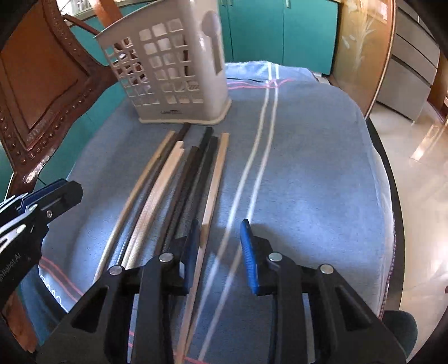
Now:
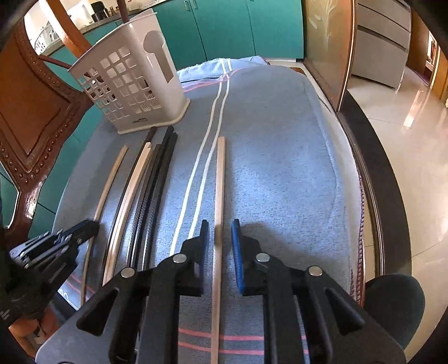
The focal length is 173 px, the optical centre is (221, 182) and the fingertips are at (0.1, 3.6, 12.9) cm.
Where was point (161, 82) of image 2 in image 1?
[209, 73]
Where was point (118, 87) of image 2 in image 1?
[154, 68]
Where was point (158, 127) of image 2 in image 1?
[192, 124]
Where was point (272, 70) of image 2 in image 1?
[330, 89]
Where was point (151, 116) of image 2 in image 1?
[187, 110]
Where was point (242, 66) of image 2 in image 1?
[292, 76]
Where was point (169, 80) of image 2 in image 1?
[218, 72]
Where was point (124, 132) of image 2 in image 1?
[147, 121]
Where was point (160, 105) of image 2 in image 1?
[202, 100]
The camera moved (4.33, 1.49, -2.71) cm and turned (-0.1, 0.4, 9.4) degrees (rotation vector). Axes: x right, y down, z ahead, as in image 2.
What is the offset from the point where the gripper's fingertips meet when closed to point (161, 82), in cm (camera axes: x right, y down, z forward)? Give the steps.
Match in image 1: (209, 73)
Lens distortion: too large to triangulate
Depth ≈ 17.6 cm
Right of the camera ≈ -7.4 cm
Down from the camera ≈ -12.1 cm
Offset = (right, down, depth) - fingertips = (-7.4, -12.1, 17.6) - (0.1, 3.6, 12.9) = (-7.5, -15.7, 4.7) cm
Would closing now pinch that exact spot? no
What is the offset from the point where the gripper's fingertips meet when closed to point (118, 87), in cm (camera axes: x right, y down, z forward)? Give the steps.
Match in image 1: (154, 68)
Lens distortion: too large to triangulate
Depth ≈ 17.2 cm
Right of the camera ≈ -13.5 cm
Down from the camera ≈ -12.4 cm
Offset = (right, down, depth) - fingertips = (-13.5, -12.4, 17.2) - (0.1, 3.6, 12.9) = (-13.6, -16.0, 4.3) cm
Would closing now pinch that exact spot? no
